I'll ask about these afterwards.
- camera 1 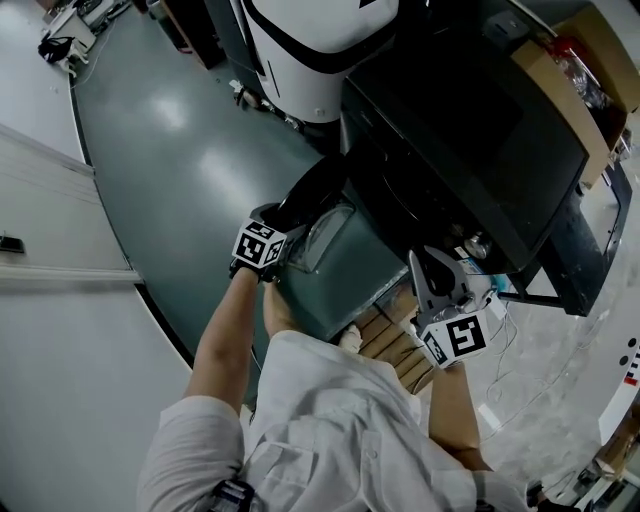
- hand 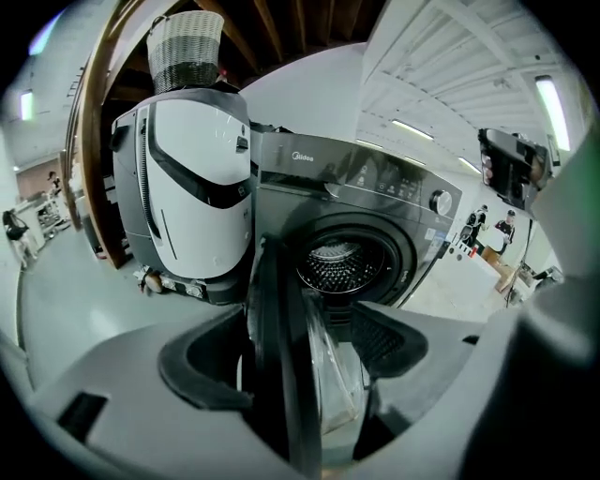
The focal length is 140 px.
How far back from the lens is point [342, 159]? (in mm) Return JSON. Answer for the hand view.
{"answer_mm": 279}
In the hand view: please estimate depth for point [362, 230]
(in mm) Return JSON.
{"answer_mm": 355}
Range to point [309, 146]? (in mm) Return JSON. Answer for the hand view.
{"answer_mm": 276}
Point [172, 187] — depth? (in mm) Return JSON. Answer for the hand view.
{"answer_mm": 415}
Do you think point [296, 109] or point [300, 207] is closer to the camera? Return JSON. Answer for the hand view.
{"answer": "point [300, 207]"}
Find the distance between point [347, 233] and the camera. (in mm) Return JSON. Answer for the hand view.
{"answer_mm": 364}
